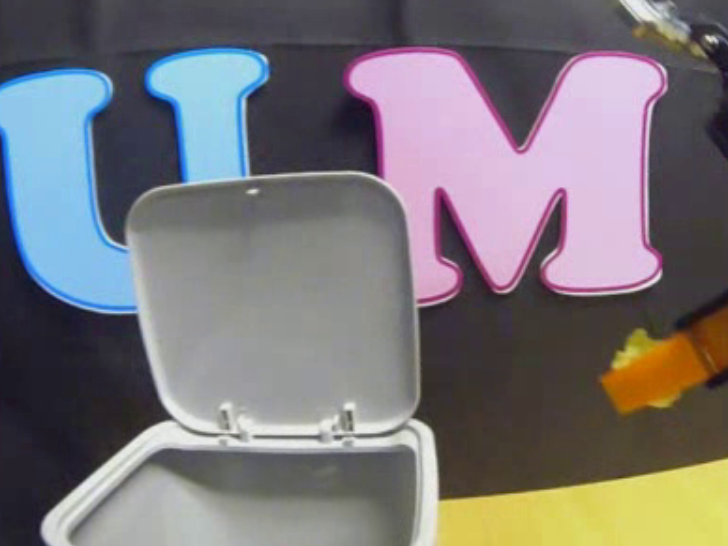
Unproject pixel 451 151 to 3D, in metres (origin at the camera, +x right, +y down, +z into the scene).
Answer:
(0.092, -0.150, 0.628)

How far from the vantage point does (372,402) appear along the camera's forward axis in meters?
0.420

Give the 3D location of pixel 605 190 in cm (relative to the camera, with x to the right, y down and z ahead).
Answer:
(27.3, -10.9, 63.9)

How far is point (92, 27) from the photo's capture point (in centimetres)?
57.8

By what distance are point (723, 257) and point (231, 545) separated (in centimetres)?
67.0

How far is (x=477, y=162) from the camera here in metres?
0.632

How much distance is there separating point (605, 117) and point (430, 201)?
0.229m

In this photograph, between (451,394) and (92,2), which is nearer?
(92,2)

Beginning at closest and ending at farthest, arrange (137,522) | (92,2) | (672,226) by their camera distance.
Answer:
(137,522), (92,2), (672,226)

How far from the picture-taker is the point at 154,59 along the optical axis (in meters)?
0.596

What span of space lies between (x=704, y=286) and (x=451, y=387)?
1.167 ft

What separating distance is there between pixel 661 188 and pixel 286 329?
48.8cm

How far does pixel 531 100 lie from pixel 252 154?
313 mm

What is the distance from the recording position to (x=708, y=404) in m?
0.722

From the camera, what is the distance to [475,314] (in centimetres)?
68.2

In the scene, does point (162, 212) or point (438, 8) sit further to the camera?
point (438, 8)

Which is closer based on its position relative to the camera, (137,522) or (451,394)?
(137,522)

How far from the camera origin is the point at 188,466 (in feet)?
1.410

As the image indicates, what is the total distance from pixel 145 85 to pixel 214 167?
5.28 inches

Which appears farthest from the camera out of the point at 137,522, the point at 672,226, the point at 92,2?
the point at 672,226

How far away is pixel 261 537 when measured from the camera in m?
0.460

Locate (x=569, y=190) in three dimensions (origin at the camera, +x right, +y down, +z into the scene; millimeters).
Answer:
(229, -107, 639)

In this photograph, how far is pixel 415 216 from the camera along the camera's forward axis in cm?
64.7
